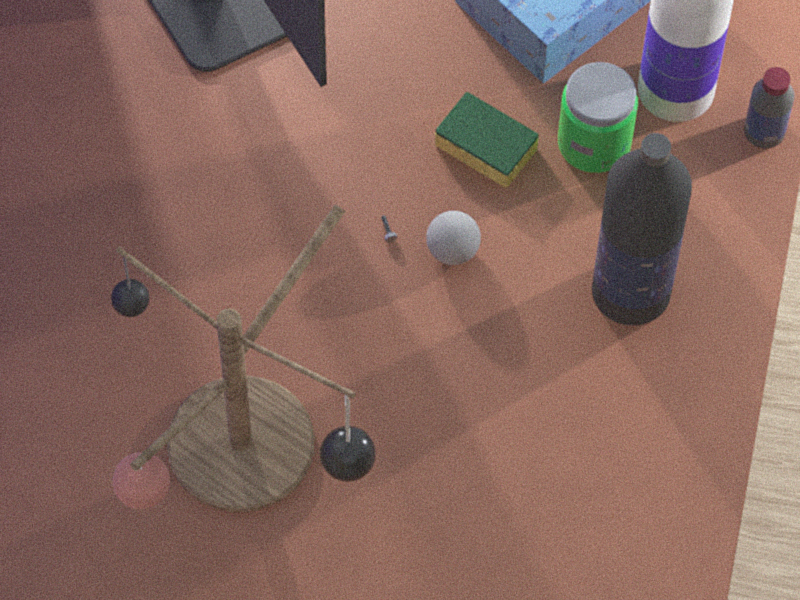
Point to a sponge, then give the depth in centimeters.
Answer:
(486,139), 317.1 centimeters

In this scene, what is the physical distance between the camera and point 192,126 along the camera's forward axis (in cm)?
321.4

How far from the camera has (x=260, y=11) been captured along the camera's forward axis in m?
3.275

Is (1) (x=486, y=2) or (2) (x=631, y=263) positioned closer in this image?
(2) (x=631, y=263)

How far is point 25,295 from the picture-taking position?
10.208ft

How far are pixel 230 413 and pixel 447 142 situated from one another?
0.447 m

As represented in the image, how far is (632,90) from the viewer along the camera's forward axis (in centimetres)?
310.8

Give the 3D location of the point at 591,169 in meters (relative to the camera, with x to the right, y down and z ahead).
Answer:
(0.215, -0.147, 3.177)

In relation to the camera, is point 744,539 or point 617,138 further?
point 744,539

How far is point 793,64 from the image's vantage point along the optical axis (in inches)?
128.32

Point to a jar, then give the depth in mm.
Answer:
(597, 117), 3092 mm

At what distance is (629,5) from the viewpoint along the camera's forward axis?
326.1 centimetres

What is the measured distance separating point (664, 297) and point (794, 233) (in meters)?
0.968

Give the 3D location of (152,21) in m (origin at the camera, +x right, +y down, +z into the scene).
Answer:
(-0.287, -0.323, 3.280)

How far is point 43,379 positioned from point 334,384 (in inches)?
18.65

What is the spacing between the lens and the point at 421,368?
3074 millimetres

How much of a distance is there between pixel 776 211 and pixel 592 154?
218 mm

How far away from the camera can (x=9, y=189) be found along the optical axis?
317.4 centimetres

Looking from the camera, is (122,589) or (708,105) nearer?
(122,589)
